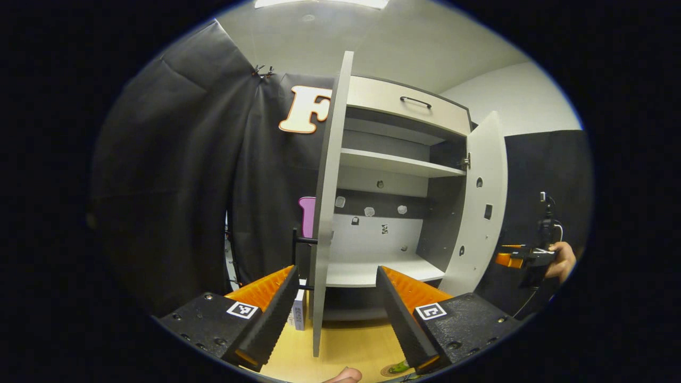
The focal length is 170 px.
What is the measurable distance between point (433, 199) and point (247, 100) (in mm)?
1010

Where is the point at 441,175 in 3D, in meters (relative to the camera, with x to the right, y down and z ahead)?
(0.411, -0.087, 0.594)

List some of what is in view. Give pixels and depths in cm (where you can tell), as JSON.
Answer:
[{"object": "coaster", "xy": [387, 371]}, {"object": "cabinet", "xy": [404, 176], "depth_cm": 72.8}]

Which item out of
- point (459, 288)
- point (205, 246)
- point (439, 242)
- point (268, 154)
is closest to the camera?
point (459, 288)

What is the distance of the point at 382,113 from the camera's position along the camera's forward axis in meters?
0.443

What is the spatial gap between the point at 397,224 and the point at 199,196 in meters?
0.806

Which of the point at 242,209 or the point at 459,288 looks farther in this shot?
the point at 242,209

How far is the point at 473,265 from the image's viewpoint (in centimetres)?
34.9

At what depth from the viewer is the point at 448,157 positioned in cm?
57.5

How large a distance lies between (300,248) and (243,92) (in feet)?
2.917

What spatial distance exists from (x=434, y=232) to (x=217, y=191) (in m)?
0.901

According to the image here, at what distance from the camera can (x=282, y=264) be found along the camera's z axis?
2.457 ft

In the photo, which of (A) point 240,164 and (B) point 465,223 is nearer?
(B) point 465,223

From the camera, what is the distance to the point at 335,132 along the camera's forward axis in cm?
17.8

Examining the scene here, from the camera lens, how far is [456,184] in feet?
1.737

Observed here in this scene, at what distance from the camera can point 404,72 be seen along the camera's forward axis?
129.6cm

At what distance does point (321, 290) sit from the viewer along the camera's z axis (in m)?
0.177

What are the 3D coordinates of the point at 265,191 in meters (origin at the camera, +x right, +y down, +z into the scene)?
(-0.335, -0.013, 0.716)
